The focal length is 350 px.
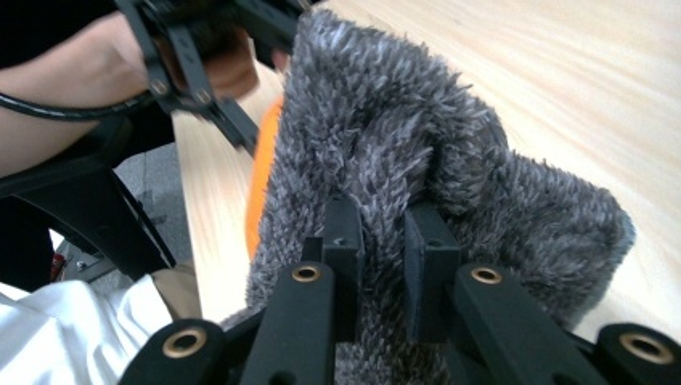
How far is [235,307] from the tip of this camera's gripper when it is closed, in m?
0.168

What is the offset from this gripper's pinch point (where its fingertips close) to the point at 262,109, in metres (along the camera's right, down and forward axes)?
(-0.096, -0.099, 0.279)

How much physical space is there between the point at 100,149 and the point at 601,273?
42.4 centimetres

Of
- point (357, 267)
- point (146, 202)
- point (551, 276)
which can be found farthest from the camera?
point (146, 202)

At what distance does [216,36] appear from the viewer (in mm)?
218

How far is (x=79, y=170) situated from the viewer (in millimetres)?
365

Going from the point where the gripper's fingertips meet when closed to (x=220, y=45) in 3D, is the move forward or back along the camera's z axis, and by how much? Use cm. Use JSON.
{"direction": "forward", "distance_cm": 12.1}

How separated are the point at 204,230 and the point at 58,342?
0.160m

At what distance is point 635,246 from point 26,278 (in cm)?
134.4

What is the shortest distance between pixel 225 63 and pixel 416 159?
19.8cm

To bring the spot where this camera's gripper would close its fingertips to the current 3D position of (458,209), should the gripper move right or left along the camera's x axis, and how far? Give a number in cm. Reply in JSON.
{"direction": "right", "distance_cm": 2.2}

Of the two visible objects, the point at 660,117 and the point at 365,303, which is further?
the point at 660,117

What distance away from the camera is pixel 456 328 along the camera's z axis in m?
0.069

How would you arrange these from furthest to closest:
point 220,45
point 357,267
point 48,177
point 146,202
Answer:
point 146,202
point 48,177
point 220,45
point 357,267

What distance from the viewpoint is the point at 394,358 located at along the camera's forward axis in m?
0.091

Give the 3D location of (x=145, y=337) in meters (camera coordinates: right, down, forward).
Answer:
(-0.184, 0.137, 0.327)

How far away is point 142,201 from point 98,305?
4.319 feet

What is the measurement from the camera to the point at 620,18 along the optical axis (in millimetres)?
318

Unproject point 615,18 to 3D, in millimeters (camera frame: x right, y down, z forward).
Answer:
(254, -161, 320)

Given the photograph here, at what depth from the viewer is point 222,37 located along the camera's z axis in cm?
23.2

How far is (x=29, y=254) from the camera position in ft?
3.425

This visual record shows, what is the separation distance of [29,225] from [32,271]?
0.165 metres

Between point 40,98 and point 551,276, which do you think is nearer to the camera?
point 551,276

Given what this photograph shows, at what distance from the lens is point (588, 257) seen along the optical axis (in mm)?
96

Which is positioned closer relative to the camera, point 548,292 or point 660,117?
point 548,292

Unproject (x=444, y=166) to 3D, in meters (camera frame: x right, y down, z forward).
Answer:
(0.026, -0.007, 0.088)

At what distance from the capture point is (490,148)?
0.090 m
